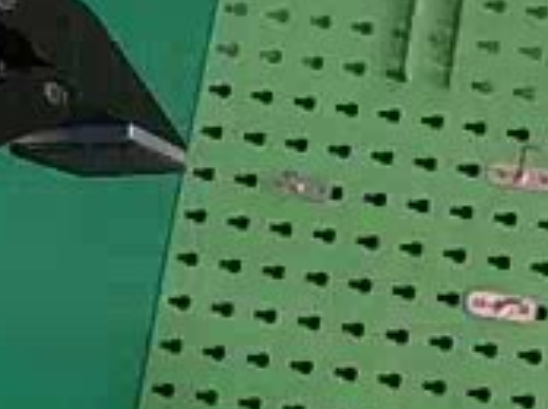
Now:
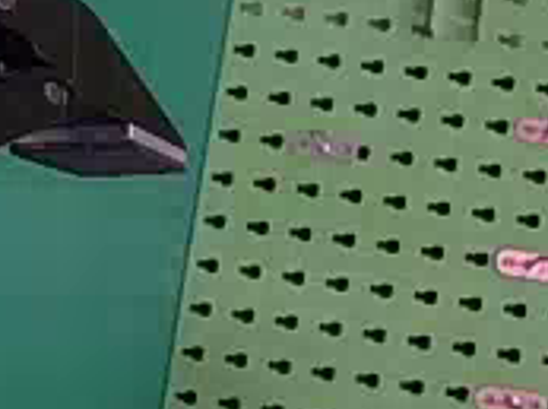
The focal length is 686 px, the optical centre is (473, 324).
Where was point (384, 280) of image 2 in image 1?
[356, 319]
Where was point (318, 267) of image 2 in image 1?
[290, 306]
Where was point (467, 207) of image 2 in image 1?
[439, 248]
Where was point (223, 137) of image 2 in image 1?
[197, 176]
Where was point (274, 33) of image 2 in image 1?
[250, 74]
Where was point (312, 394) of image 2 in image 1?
out of view
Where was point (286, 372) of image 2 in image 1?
out of view
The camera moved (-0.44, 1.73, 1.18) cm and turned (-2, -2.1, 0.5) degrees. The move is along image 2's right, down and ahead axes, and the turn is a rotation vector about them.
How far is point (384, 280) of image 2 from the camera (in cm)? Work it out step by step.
Match in image 1: (356, 319)
Lens distortion: small
Corrected for the turn = (356, 319) rotated by (2, 2.1, -0.5) degrees = (381, 296)
Parallax in y = 296 - 280 = 16 px
Pixels from centre = 296 - 324 = -28 px
Depth = (focal length * move down - pixels from centre * move ahead) / parallax = (686 * 1.73 - (-28) * 1.18) / 16 = (1186.78 - (-33.04)) / 16 = 1219.82 / 16 = 76.2 cm
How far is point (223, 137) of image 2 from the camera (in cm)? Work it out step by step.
Match in image 1: (197, 176)
Lens distortion: small
Corrected for the turn = (197, 176) rotated by (2, 2.1, -0.5) degrees = (222, 155)
Parallax in y = 155 - 137 = 18 px
Pixels from centre = 155 - 324 = -169 px
Depth = (focal length * move down - pixels from centre * move ahead) / parallax = (686 * 1.73 - (-169) * 1.18) / 18 = (1186.78 - (-199.42)) / 18 = 1386.2 / 18 = 77.0 cm
